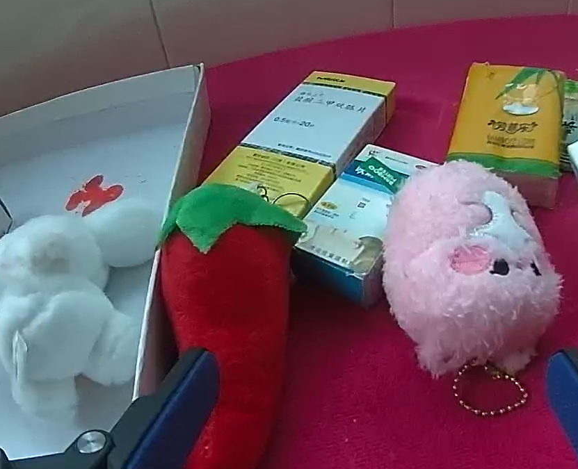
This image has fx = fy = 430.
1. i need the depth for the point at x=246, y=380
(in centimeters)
approximately 12.9 cm
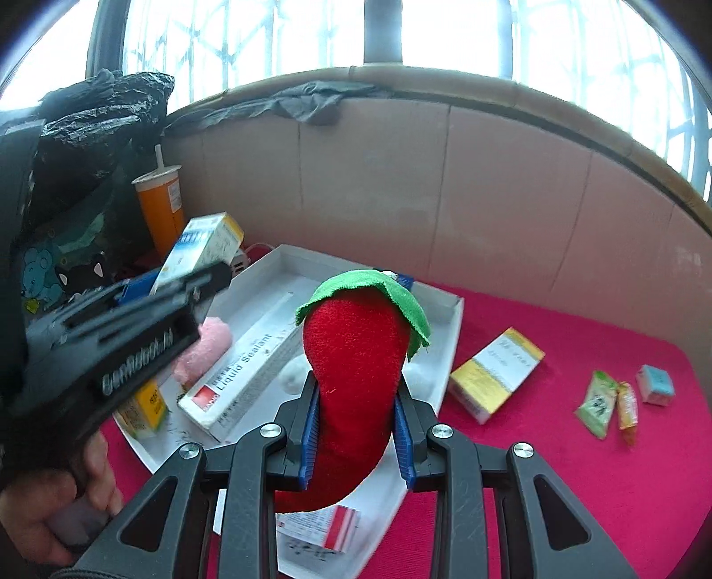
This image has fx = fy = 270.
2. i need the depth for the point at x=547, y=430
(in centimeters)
approximately 20.1 cm
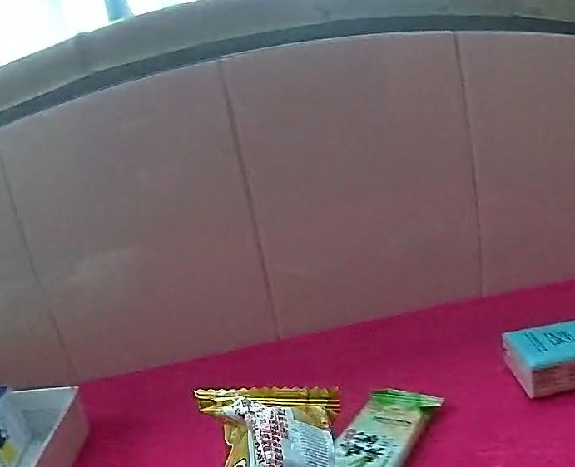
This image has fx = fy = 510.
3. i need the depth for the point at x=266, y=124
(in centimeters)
approximately 41.3 cm
